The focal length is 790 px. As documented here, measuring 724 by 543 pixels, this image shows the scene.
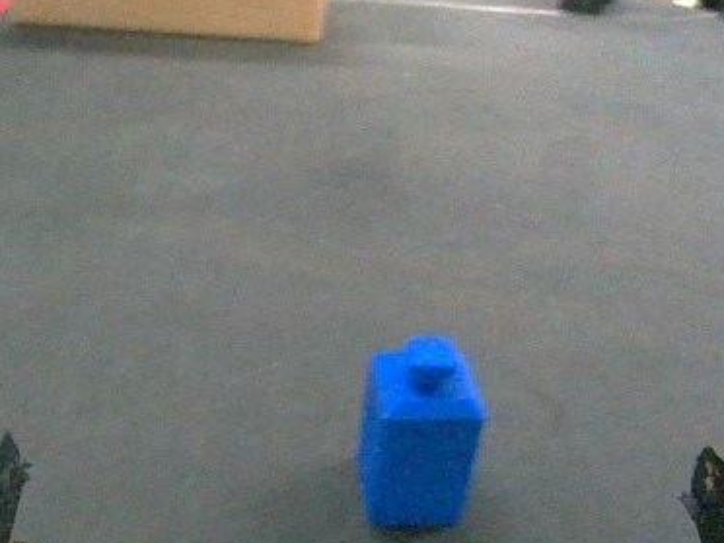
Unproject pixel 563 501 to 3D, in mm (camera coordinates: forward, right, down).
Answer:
(394, 98, 114)

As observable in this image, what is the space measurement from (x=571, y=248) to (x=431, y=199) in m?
0.130

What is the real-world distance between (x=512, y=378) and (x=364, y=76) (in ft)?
2.077

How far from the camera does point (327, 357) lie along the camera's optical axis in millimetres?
480

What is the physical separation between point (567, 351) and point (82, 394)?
299 mm

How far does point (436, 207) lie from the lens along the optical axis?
691 mm

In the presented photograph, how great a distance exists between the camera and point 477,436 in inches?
13.54

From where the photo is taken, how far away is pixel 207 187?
686mm

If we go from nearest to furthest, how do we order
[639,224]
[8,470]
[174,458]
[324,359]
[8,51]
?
1. [8,470]
2. [174,458]
3. [324,359]
4. [639,224]
5. [8,51]

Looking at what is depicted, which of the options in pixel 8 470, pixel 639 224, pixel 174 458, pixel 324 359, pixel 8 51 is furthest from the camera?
pixel 8 51

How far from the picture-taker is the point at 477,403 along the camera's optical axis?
34.2 centimetres

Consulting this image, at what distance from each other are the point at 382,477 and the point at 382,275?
0.245 meters

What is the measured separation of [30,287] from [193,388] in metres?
0.161

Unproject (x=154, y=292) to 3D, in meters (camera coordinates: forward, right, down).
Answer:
(0.527, -0.141, 0.015)

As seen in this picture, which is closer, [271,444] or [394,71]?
[271,444]

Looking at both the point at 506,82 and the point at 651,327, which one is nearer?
the point at 651,327

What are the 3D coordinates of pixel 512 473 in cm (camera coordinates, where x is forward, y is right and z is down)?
(40.6, 7.6, 10.4)

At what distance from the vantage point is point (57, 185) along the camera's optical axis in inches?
26.17

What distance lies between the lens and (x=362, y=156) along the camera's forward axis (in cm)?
77.9

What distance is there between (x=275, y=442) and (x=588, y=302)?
0.270m

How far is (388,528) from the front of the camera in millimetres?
367

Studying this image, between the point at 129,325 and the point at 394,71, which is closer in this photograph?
the point at 129,325

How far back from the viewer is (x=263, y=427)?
419 mm
